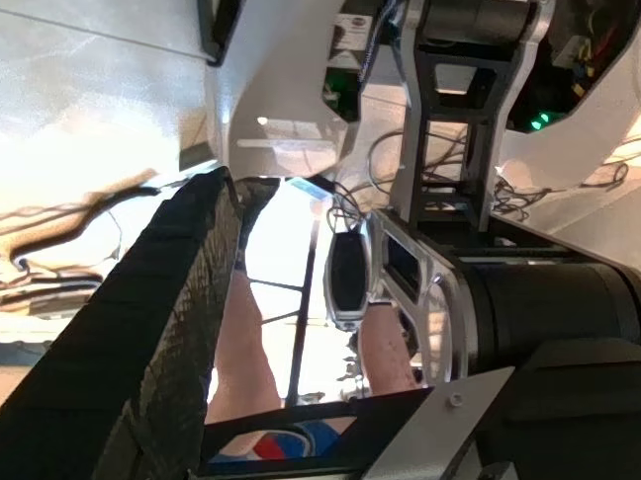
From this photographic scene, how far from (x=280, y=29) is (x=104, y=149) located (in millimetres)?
770

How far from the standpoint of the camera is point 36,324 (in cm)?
230.9

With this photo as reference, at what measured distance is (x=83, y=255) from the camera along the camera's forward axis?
1799mm

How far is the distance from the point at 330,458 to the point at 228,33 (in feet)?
1.563

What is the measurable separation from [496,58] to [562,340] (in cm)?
38.7

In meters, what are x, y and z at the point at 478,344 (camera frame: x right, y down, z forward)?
(0.113, 0.075, 0.451)

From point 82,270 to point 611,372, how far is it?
1.701 m

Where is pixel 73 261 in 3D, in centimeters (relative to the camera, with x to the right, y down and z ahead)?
(-63.6, 5.4, 184.5)

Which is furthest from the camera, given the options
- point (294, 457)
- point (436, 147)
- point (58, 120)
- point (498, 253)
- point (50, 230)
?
point (50, 230)

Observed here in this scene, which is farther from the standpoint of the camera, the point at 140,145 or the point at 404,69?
the point at 140,145

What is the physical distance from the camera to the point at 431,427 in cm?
38.4

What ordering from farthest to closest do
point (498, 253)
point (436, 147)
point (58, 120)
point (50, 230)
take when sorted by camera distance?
point (50, 230) > point (58, 120) > point (436, 147) > point (498, 253)

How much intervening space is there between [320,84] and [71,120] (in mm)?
664

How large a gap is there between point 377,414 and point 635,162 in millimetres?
1209

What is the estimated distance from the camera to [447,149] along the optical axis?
817mm

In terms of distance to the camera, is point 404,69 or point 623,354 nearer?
point 623,354

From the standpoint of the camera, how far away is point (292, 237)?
1.639m

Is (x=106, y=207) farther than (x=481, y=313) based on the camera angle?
Yes

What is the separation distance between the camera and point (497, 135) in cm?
75.3

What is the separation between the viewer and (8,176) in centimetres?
142.7

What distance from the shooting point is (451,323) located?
0.478 meters

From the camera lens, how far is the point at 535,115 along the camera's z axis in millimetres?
791

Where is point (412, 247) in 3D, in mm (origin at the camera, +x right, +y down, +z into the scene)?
(91, 7, 629)
